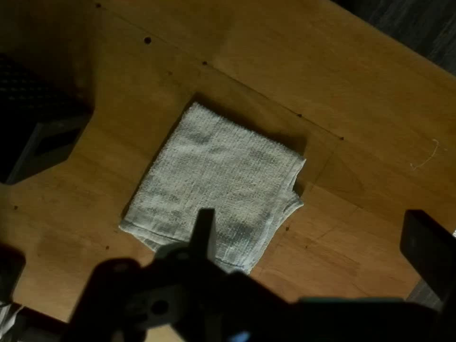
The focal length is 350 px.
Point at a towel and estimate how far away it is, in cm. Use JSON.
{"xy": [222, 169], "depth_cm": 48.3}
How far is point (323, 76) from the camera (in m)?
0.463
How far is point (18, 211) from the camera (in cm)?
50.3
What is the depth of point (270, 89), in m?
0.466
